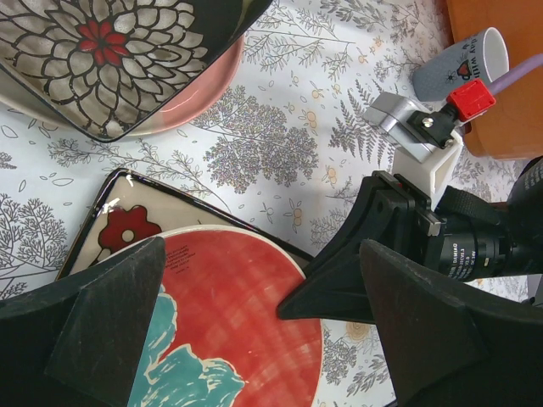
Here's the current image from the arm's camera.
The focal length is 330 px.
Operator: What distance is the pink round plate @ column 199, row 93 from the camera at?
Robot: 9.8 inches
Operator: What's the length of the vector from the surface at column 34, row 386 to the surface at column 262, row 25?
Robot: 12.0 inches
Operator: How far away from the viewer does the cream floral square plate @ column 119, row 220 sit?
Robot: 8.3 inches
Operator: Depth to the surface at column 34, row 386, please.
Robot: 2.7 inches
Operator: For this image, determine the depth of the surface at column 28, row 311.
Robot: 2.7 inches
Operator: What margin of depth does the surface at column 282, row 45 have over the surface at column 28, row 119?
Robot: 4.3 inches
